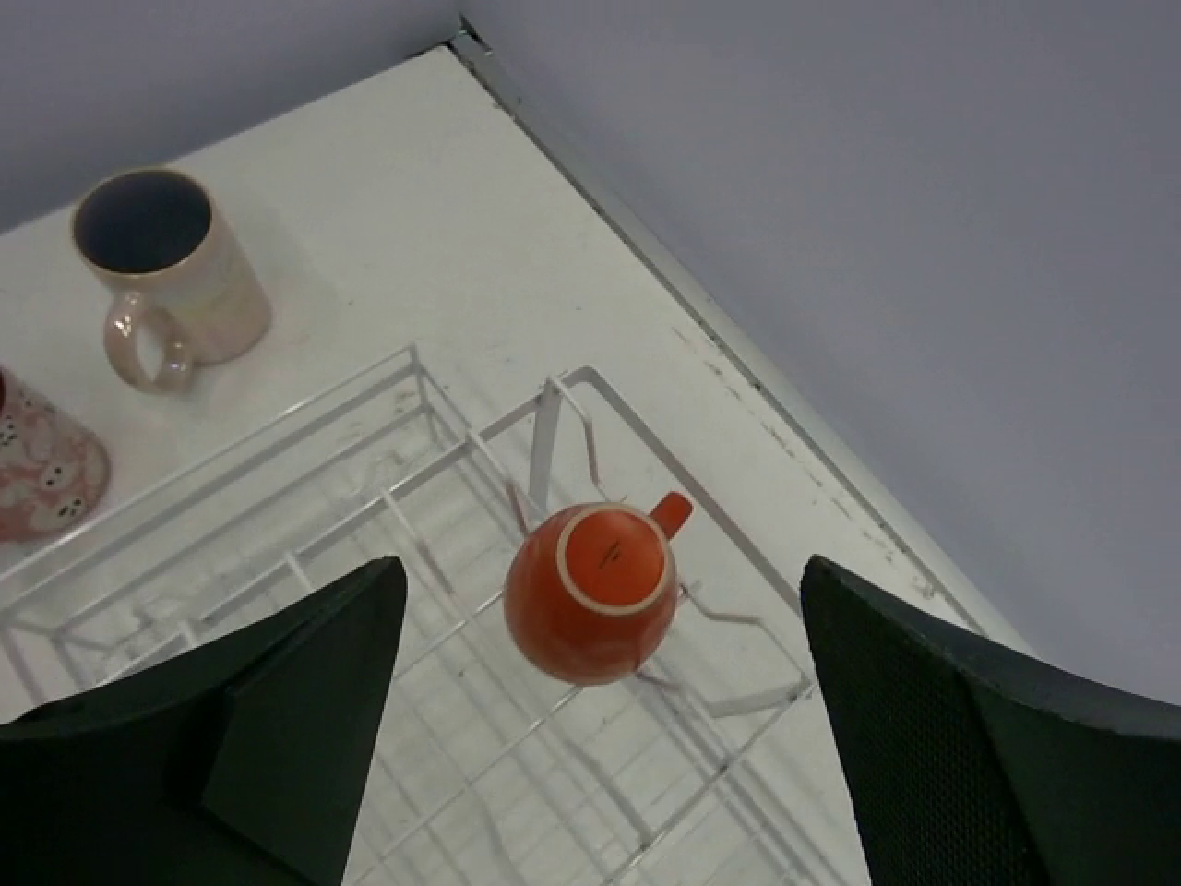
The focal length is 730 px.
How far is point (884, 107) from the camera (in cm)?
39.6
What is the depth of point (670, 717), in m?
0.487
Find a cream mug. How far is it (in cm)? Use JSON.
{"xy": [154, 239], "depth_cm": 46.3}
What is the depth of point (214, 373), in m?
0.538
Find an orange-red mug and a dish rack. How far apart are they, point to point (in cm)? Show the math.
Orange-red mug: at (593, 573), depth ~ 23.6 cm
Dish rack: at (513, 776), depth ~ 46.3 cm
Gap in the image plane ~ 17.6 cm
Depth gap = 46.3 - 23.6 = 22.7 cm
Distance = sqrt(gap in the image plane**2 + depth gap**2) = sqrt(17.6**2 + 22.7**2) = 28.7 cm
